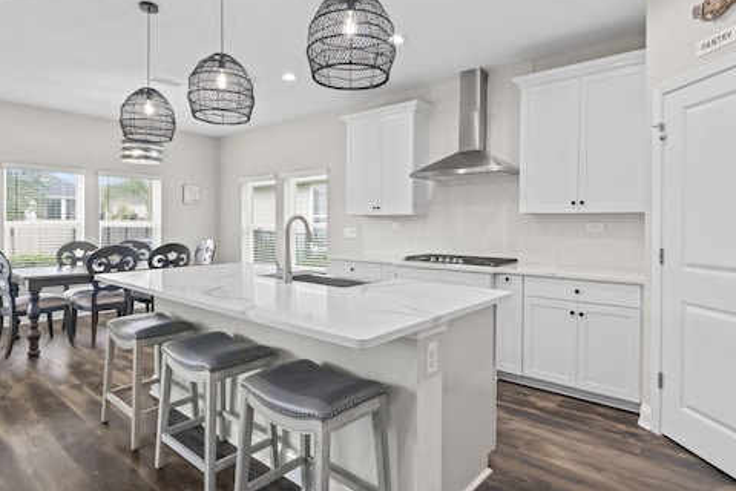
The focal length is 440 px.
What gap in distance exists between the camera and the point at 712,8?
7.76 feet

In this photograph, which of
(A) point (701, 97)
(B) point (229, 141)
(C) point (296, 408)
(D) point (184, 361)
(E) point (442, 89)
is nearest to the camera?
(C) point (296, 408)

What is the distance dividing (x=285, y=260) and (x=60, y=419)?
181 cm

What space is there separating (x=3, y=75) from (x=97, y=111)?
4.30 ft

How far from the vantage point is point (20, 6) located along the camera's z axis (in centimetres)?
280

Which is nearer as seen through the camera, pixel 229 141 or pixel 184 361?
pixel 184 361

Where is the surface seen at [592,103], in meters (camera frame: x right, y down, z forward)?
(1.65, -1.05, 3.33)

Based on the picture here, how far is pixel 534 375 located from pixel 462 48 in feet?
8.77

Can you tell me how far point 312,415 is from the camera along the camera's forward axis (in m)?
1.50

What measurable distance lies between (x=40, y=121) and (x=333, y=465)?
5.60 metres

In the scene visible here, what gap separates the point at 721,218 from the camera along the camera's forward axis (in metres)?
2.37

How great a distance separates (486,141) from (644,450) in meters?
2.71

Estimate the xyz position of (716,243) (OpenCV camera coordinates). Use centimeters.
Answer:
(179, -2, 239)

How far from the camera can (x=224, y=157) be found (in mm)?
7064

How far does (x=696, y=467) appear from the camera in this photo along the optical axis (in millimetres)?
2419

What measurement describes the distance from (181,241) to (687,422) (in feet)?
20.6

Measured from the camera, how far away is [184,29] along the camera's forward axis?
3209 millimetres

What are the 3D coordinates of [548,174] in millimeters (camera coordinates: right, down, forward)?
(1421, -573, 3592)

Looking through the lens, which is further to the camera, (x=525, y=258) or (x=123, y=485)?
(x=525, y=258)

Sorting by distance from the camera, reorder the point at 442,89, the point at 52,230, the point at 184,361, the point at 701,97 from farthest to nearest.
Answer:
1. the point at 52,230
2. the point at 442,89
3. the point at 701,97
4. the point at 184,361

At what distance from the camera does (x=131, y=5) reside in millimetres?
2829

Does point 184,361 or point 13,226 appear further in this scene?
point 13,226

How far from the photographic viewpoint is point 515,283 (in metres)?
3.54
